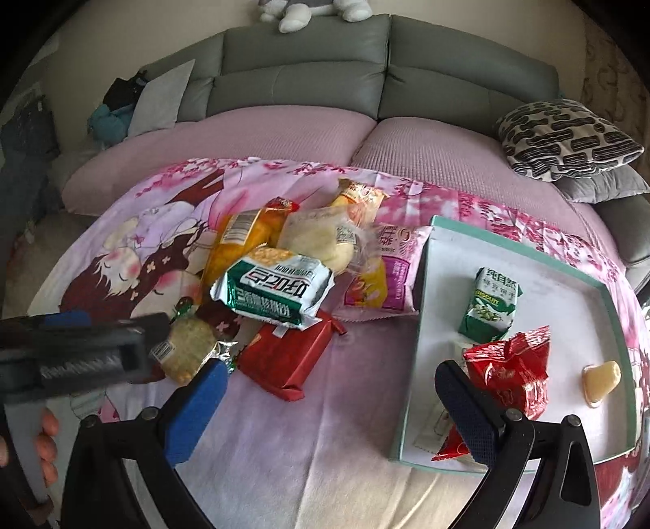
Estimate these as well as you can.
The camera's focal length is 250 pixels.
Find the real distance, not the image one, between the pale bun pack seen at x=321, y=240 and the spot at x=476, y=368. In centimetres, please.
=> 13.8cm
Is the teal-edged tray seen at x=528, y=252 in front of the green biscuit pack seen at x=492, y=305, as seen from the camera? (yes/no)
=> no
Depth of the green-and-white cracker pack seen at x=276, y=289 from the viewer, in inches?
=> 5.9in
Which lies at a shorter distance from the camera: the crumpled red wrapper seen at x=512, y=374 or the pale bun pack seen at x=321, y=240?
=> the crumpled red wrapper
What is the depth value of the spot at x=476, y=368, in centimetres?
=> 10.1cm
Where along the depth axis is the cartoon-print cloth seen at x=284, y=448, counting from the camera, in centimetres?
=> 13.5cm
